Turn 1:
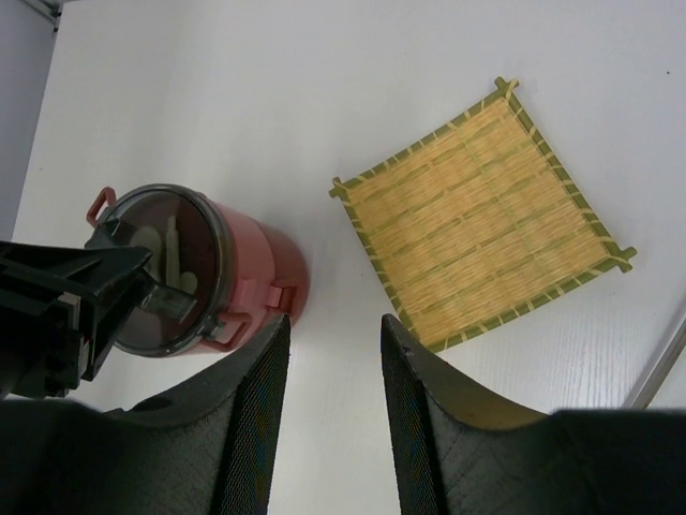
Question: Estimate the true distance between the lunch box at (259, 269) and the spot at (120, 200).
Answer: around 5.3 inches

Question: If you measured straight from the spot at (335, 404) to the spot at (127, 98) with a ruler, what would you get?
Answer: around 21.5 inches

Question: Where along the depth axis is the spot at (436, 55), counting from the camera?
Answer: around 18.8 inches

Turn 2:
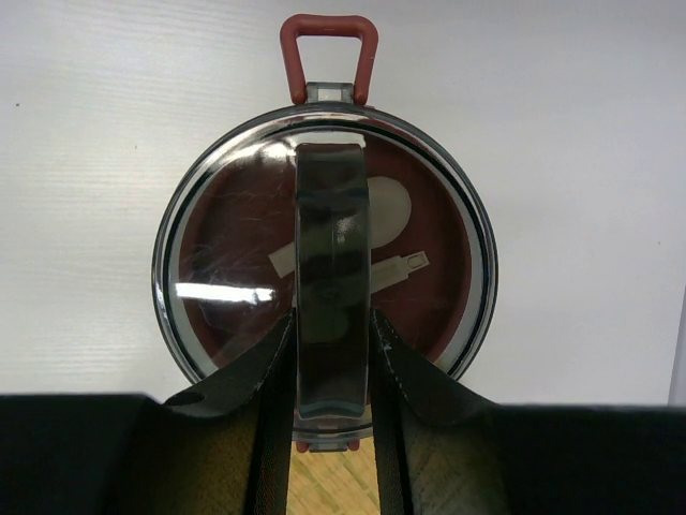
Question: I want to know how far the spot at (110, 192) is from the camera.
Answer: around 12.9 inches

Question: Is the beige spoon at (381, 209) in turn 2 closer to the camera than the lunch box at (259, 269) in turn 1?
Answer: yes

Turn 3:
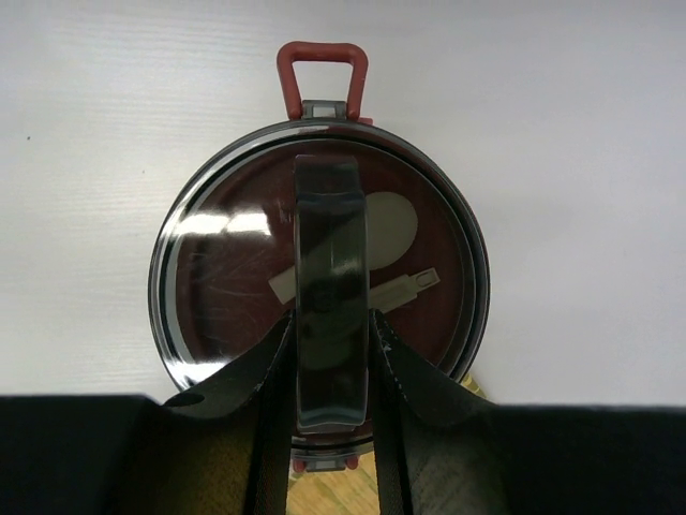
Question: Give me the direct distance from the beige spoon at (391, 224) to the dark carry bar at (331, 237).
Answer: around 2.6 inches

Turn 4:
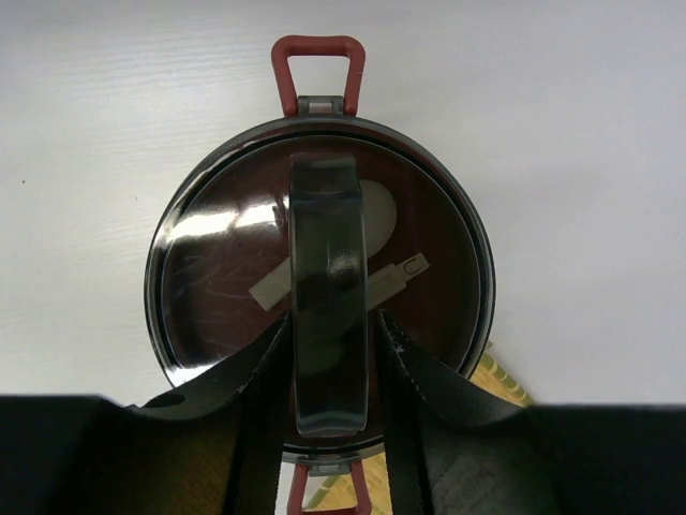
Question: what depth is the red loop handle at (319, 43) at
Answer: around 6.8 inches

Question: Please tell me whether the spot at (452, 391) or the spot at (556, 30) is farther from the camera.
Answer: the spot at (556, 30)

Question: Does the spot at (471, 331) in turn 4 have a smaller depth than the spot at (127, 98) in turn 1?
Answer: yes

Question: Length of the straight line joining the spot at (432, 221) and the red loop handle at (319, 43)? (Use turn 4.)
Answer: around 3.5 inches

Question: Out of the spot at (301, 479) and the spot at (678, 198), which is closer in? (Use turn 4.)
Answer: the spot at (301, 479)

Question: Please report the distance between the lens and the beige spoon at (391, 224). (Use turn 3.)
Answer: around 7.6 inches

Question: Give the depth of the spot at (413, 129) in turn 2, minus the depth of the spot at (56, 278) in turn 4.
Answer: -6.5 inches

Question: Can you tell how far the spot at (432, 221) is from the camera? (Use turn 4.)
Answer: around 7.1 inches

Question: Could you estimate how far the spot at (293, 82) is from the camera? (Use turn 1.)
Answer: around 21.2 inches

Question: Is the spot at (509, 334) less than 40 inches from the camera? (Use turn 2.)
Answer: yes

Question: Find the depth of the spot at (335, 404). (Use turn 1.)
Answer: around 18.1 inches

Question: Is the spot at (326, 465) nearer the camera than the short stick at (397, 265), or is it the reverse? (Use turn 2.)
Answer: the short stick at (397, 265)

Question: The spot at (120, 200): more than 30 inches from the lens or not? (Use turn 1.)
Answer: no

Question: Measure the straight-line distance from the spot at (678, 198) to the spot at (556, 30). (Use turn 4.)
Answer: around 7.3 inches

